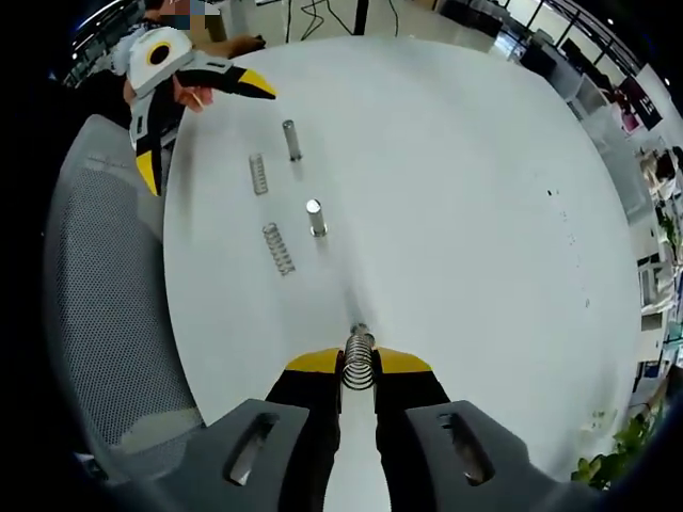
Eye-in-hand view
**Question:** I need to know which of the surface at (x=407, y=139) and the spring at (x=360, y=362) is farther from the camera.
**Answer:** The surface at (x=407, y=139)

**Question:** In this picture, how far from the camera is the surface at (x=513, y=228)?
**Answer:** 9.4 inches

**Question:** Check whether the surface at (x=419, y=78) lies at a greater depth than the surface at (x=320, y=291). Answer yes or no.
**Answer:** Yes

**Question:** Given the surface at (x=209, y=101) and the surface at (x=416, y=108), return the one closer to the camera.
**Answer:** The surface at (x=209, y=101)

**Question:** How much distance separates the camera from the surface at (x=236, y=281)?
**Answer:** 8.2 inches

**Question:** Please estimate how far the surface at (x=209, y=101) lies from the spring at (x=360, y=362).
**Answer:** 12.6 inches

